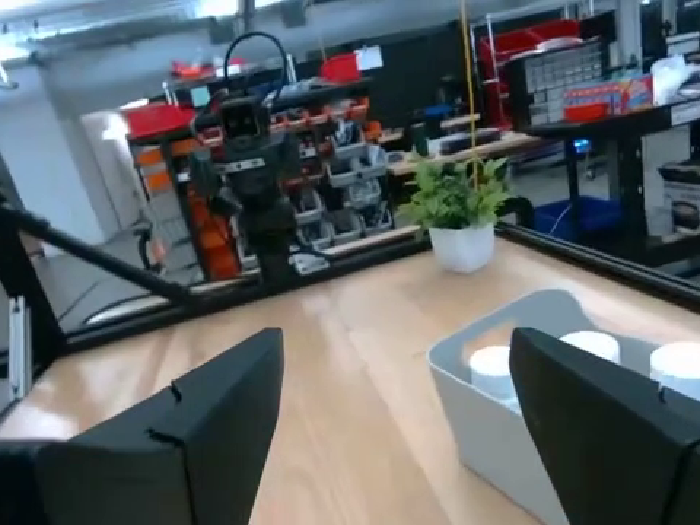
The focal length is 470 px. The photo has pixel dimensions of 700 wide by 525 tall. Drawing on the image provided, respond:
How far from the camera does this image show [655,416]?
6.4 centimetres

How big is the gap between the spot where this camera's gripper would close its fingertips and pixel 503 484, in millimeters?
232

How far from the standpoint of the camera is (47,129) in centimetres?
473.1

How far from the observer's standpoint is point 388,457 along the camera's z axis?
0.348 m

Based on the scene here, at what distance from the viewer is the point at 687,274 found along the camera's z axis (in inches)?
86.89

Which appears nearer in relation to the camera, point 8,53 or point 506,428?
point 506,428

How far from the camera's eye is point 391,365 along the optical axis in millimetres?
475

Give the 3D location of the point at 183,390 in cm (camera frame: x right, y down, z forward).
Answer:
(-2.6, 2.0, 7.2)

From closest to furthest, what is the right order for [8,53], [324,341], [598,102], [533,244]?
[324,341]
[533,244]
[598,102]
[8,53]

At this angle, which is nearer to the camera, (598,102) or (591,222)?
(598,102)

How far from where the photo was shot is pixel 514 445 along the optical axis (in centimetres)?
26.3

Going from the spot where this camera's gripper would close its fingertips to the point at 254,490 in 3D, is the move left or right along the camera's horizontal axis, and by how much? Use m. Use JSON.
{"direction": "left", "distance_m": 0.028}

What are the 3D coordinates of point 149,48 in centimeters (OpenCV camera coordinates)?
(-197.9, -210.8, 463.1)

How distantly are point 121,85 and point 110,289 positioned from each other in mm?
2075

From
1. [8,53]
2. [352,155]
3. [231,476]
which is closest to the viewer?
[231,476]

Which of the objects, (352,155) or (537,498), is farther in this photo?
(352,155)

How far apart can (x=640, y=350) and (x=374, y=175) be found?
6.984 feet

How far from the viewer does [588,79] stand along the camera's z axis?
251.9cm

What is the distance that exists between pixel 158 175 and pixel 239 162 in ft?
7.950

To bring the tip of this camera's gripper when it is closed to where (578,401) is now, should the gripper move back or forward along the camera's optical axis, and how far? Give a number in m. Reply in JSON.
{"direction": "back", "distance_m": 0.030}

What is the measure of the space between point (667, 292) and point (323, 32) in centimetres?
477.4

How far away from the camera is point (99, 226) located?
5007 millimetres

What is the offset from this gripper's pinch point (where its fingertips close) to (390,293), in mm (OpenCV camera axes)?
(45, 24, 544)

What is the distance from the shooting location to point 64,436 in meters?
0.486

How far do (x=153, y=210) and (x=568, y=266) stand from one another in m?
2.695

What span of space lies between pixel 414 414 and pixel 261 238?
427 millimetres

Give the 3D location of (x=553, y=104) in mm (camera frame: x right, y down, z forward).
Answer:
(1097, -853, 2541)
